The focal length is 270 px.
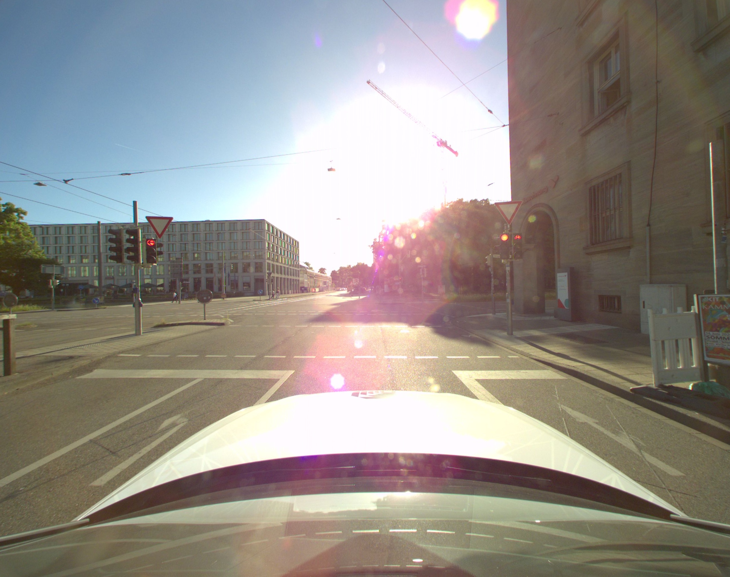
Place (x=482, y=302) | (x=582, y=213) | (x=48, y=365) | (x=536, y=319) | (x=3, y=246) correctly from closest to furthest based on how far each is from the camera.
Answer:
(x=48, y=365)
(x=582, y=213)
(x=536, y=319)
(x=482, y=302)
(x=3, y=246)

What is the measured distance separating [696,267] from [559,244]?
4.73m

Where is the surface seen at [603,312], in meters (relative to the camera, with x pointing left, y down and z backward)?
(-7.53, 0.80, -8.80)

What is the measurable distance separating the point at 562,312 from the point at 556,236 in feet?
9.87

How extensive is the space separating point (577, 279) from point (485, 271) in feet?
108

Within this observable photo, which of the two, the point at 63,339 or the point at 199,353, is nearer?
the point at 199,353

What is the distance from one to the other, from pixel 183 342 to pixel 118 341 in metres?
1.93

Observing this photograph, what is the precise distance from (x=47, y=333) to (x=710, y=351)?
18.4m

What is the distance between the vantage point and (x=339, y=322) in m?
12.6

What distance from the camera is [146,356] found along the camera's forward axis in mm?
6386

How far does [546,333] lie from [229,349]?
9091 mm

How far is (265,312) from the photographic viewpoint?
1767 cm

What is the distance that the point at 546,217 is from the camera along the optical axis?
13.7 metres

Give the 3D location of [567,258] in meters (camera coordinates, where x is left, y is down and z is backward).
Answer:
(-7.53, -1.07, -10.40)

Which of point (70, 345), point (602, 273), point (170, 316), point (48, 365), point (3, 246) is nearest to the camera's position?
point (48, 365)

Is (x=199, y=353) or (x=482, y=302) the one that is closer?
(x=199, y=353)

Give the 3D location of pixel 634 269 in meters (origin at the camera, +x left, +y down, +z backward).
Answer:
(-7.51, -0.48, -7.75)

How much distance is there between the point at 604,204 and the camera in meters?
8.79

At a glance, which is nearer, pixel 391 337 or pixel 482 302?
pixel 391 337

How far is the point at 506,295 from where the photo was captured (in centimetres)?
2486

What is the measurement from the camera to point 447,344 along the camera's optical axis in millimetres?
7587

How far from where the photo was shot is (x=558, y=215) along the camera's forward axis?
10.9 m

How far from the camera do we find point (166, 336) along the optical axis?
8883 mm
